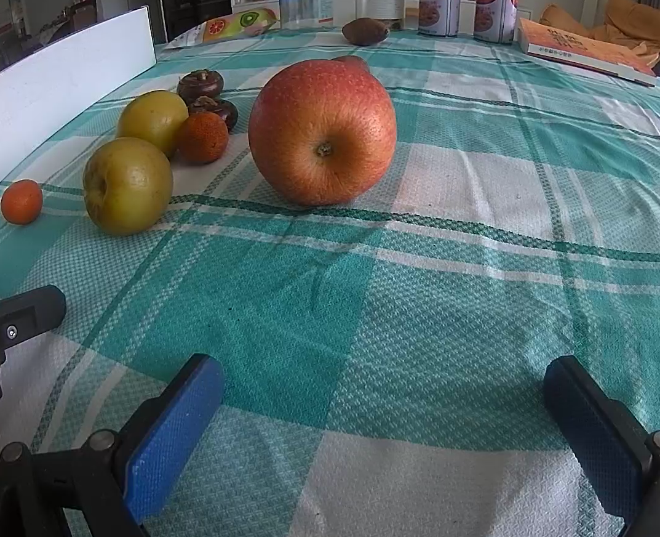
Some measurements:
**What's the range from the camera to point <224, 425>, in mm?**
103

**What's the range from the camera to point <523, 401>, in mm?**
97

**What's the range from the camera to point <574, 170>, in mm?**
187

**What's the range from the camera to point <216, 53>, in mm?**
476

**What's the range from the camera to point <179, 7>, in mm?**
2672

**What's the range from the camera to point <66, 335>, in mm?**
127

